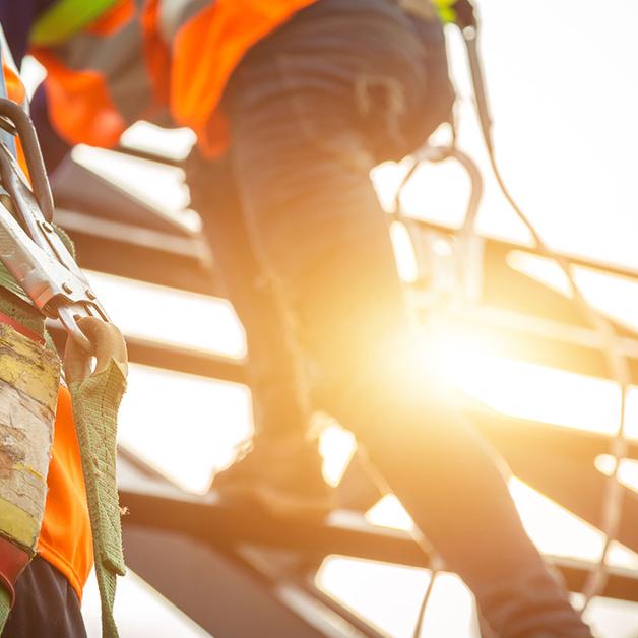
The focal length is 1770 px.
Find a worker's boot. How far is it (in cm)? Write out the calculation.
Position in the image: (278, 480)
Edges: (215, 474), (332, 487)
Size in pixels = √((332 - 215)² + (487 - 474)²) = 118 px
Physical size ≈ 17.6 cm
Depth = focal length · physical size / size in pixels = 1770 · 17.6 / 118 = 264.0 cm
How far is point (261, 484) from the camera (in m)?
2.637
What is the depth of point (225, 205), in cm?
266.2
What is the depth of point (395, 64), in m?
2.255
